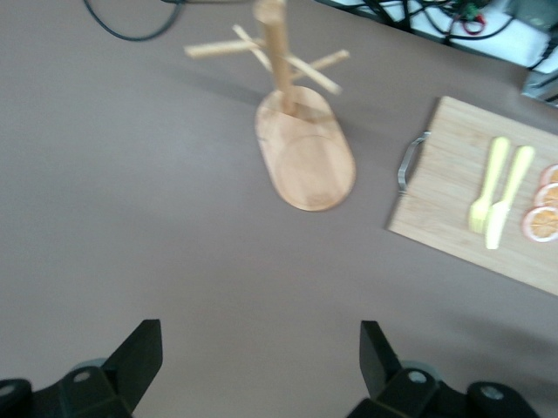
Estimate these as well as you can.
Distance of the tree @ (301, 148) from the lens (centimetres)? Tell me briefly. Answer: Around 57.4cm.
How far do you reckon the tree @ (301, 148) is from the board @ (453, 183) (centimetres)? Answer in a sentence. Answer: I get 25.6cm.
i need the depth for the board @ (453, 183)
Give it in centimetres. Tell me briefly. Answer: 54.8cm from the camera.
Tell me the distance from the camera to the point at (438, 43). Give it in centimetres. Tell me briefly. Answer: Approximately 56.9cm.
Depth of the point at (64, 374) from the viewer (centimetres)? Answer in a sentence. Answer: The point at (64, 374) sits about 61.7cm away.
Compute the depth of the point at (518, 70) in camera coordinates. Give it in centimetres. Answer in a sentence. Answer: I'd say 55.5cm.
